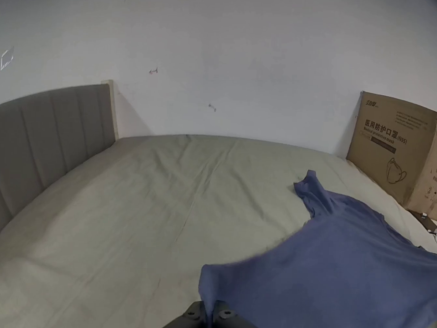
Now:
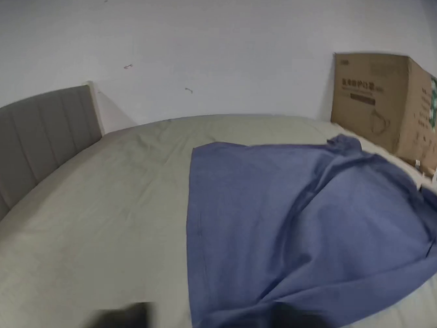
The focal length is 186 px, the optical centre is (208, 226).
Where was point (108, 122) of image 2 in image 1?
[123, 126]
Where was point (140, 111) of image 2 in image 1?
[158, 120]
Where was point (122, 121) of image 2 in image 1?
[138, 128]
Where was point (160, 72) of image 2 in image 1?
[186, 83]
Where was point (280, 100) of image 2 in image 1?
[301, 132]
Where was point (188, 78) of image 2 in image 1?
[214, 95]
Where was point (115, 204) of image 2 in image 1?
[139, 256]
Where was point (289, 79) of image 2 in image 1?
[314, 112]
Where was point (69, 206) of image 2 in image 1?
[82, 242]
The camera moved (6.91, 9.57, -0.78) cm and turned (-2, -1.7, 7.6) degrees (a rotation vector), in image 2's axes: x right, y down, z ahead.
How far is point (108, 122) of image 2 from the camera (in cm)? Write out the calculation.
In image 1: (123, 126)
Lens distortion: too large to triangulate
Estimated depth: about 95.5 cm
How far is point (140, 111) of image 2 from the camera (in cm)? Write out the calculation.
In image 1: (158, 120)
Lens distortion: too large to triangulate
Estimated depth: about 93.6 cm
